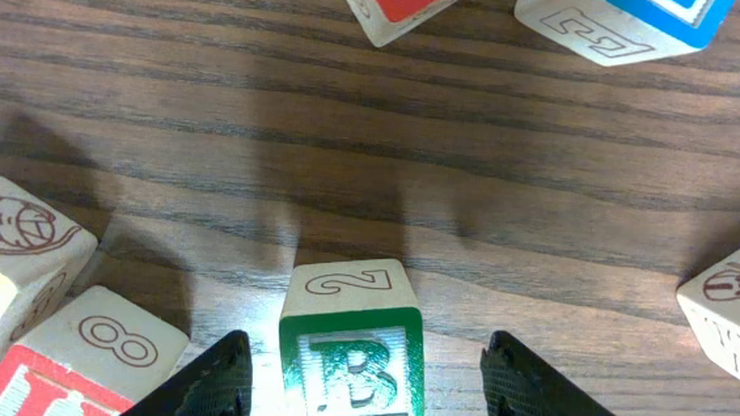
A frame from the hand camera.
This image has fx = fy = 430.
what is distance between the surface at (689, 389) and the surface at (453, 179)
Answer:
0.104 m
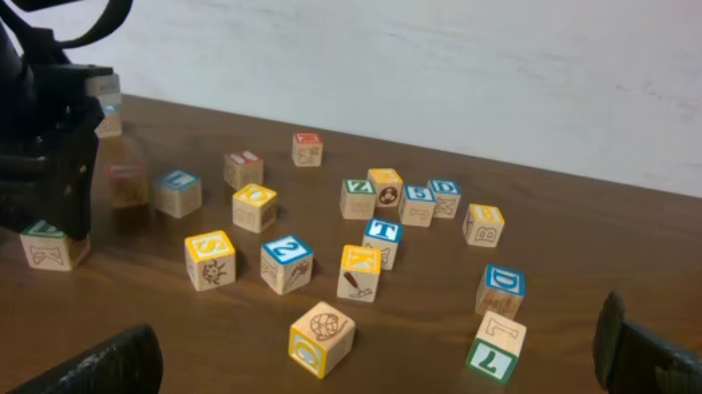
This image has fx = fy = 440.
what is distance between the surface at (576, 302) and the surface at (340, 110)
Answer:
0.385 m
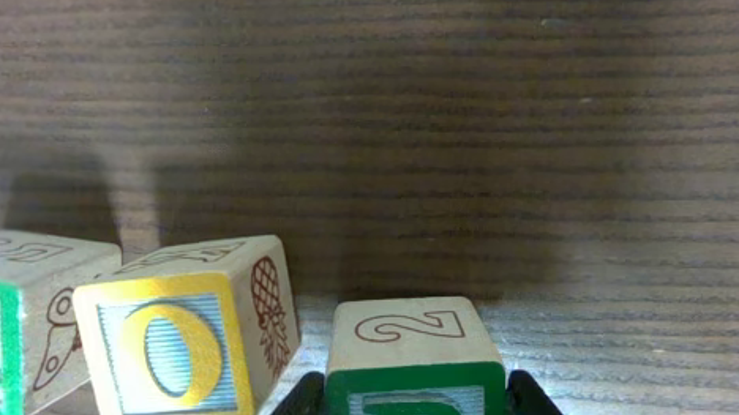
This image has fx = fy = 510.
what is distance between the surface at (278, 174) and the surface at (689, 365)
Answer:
0.101 m
